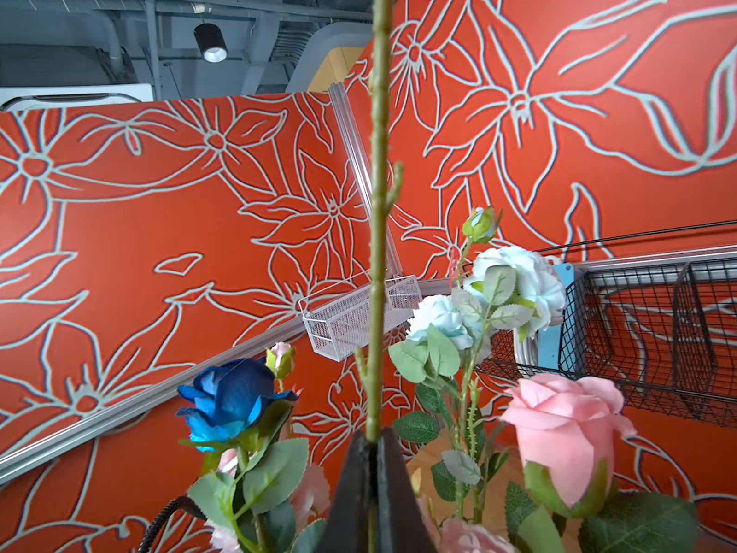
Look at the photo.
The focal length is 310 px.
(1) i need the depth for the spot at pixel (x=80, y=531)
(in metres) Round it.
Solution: 0.53
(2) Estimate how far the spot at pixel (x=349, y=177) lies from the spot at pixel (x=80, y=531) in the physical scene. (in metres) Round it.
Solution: 0.84
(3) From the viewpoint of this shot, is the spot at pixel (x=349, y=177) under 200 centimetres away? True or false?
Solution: True
